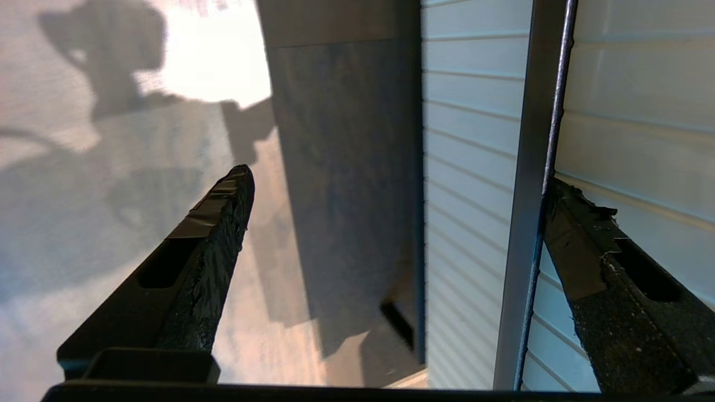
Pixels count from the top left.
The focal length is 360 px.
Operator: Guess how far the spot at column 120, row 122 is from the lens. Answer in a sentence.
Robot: Measured from the camera, the spot at column 120, row 122 is 0.292 m away.
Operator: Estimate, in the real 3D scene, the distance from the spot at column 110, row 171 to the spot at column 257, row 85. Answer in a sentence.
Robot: The spot at column 110, row 171 and the spot at column 257, row 85 are 0.144 m apart.
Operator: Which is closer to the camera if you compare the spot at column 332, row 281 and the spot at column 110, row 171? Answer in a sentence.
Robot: Out of the spot at column 332, row 281 and the spot at column 110, row 171, closest to the camera is the spot at column 110, row 171.
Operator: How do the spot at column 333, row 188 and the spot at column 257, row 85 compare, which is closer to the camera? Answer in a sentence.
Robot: Of the spot at column 333, row 188 and the spot at column 257, row 85, the one in front from the camera's view is the spot at column 257, row 85.
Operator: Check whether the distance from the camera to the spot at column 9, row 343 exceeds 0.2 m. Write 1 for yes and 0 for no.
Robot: 1
